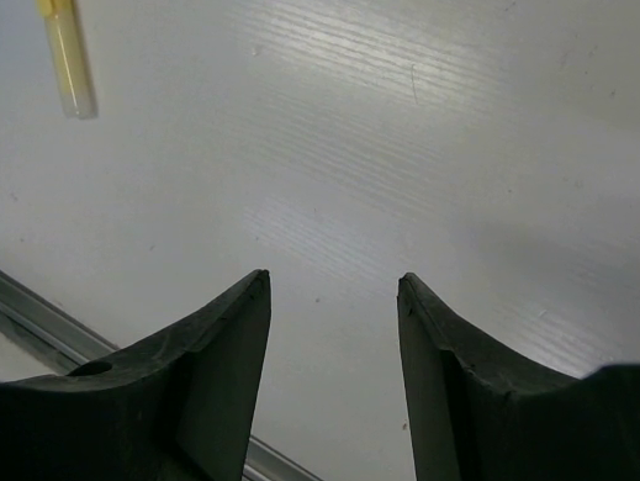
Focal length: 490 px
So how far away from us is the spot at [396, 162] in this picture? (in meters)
0.282 meters

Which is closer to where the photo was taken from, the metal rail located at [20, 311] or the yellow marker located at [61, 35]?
the yellow marker

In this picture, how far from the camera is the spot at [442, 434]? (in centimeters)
7.6 centimeters

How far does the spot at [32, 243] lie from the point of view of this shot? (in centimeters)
45.6 centimeters

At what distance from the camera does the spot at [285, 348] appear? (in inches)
13.9 inches

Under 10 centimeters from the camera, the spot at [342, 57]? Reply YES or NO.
NO

